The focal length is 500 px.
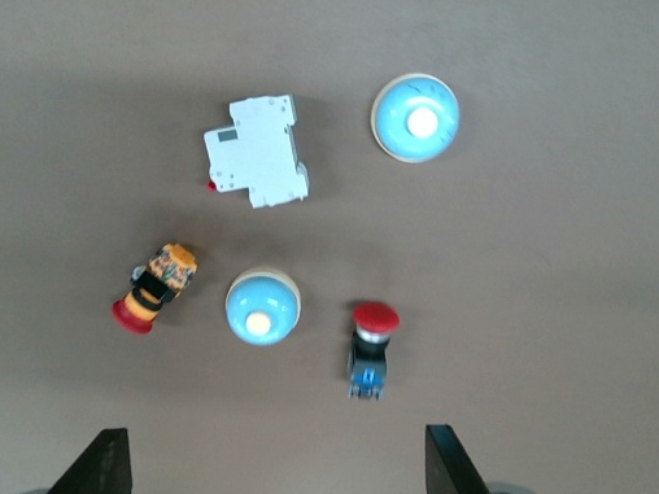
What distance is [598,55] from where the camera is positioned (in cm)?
37.1

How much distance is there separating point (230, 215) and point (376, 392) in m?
0.193

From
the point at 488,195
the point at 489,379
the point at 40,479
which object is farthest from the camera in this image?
the point at 40,479

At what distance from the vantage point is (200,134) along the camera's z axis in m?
0.389

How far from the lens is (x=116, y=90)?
1.238 ft

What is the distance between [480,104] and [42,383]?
461 millimetres

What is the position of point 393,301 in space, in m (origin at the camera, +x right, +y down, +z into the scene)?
(0.055, 0.047, 0.435)

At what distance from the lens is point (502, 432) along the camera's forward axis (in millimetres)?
480

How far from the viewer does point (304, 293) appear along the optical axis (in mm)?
434

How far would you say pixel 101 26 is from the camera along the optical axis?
36.2cm

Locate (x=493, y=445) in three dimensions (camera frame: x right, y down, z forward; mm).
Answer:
(158, 191, 485)

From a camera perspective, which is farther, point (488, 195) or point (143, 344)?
point (143, 344)

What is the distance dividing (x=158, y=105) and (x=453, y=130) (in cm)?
22.1

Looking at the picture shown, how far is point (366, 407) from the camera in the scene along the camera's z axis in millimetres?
471

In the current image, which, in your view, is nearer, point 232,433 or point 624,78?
point 624,78

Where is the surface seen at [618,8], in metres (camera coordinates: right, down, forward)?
(0.204, -0.169, 0.361)

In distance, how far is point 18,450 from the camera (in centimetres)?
48.9

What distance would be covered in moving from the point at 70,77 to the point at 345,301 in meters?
0.282

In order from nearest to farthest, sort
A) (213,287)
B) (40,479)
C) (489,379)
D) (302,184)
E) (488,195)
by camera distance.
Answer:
(302,184)
(488,195)
(213,287)
(489,379)
(40,479)

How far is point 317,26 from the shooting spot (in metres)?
0.364

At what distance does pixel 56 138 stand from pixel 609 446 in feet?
1.858

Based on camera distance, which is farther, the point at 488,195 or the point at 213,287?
the point at 213,287

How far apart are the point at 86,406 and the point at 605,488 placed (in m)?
0.516
